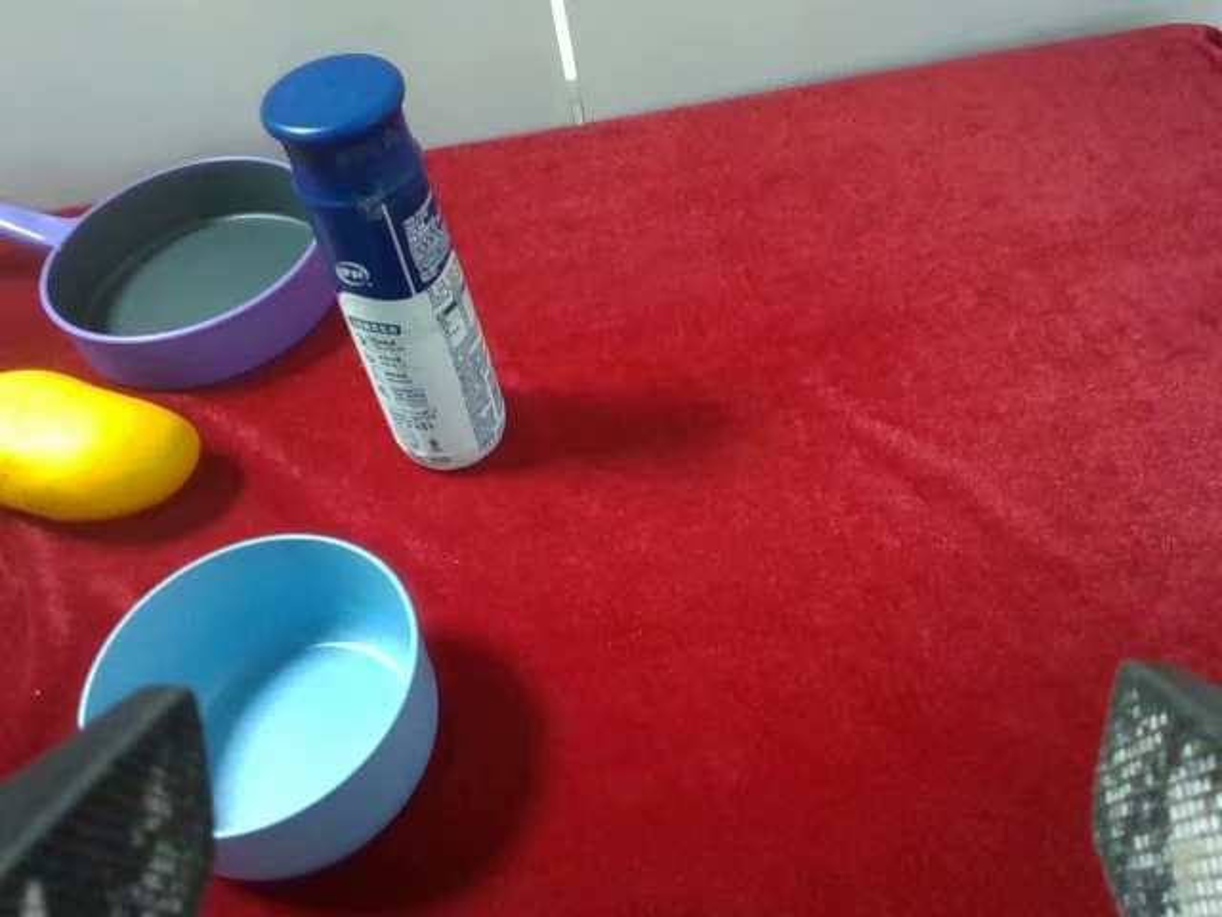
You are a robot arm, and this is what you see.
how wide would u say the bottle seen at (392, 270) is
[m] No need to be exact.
It measures about 0.05 m.
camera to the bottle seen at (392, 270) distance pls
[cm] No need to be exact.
42 cm, roughly.
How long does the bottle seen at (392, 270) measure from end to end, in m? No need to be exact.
0.18 m end to end.
